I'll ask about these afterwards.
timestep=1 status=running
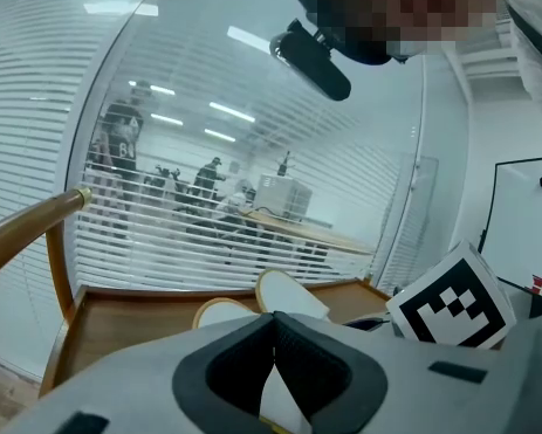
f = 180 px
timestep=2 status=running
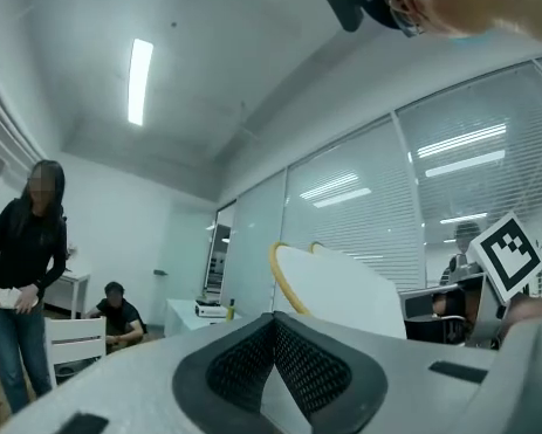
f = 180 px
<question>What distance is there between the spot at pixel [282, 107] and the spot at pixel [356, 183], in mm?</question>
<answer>1815</answer>
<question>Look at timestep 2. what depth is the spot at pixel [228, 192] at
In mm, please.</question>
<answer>2918</answer>
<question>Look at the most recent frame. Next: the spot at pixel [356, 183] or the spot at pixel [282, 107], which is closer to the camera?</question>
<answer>spot at pixel [356, 183]</answer>
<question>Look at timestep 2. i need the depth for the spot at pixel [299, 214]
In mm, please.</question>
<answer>1448</answer>
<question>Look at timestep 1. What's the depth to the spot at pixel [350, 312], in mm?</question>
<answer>319</answer>
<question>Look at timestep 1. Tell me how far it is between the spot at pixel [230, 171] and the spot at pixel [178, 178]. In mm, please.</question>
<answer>119</answer>
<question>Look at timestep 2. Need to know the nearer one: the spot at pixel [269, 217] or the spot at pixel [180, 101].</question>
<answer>spot at pixel [269, 217]</answer>
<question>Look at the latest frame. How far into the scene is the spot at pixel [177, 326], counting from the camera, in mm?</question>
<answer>1195</answer>
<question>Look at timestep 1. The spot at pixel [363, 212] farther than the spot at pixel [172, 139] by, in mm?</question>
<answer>272</answer>
